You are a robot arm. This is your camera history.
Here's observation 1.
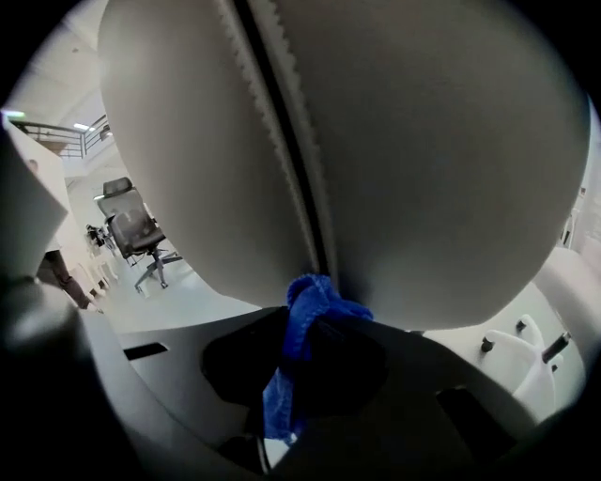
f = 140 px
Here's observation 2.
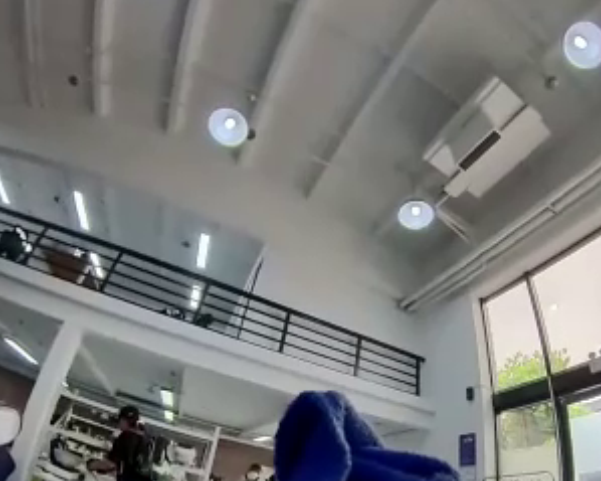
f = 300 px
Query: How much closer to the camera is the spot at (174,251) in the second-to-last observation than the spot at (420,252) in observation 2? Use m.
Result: 4.99 m
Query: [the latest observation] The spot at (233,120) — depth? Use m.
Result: around 4.32 m
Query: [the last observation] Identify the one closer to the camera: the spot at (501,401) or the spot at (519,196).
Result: the spot at (501,401)
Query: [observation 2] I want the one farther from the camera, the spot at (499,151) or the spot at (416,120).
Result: the spot at (416,120)
